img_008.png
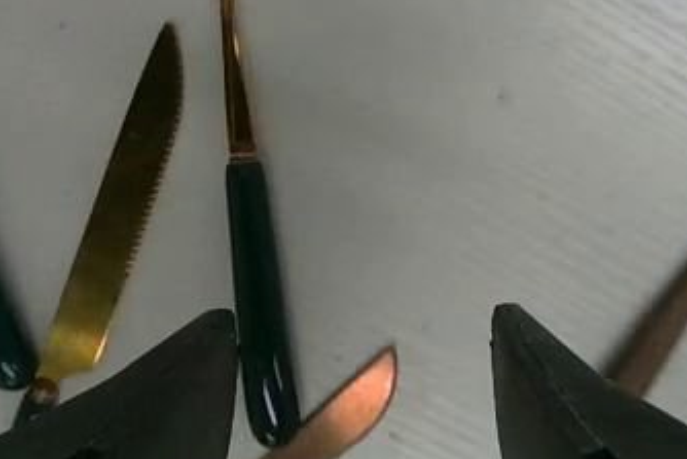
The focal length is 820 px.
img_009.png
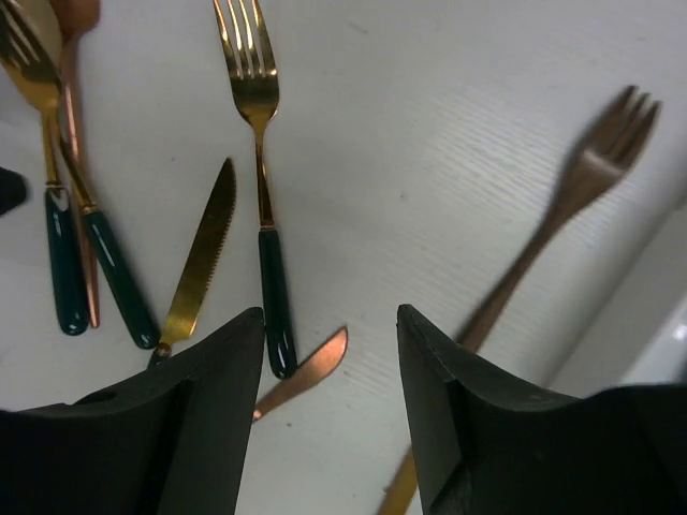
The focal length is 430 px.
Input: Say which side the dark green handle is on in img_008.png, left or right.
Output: left
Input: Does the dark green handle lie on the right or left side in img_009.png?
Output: left
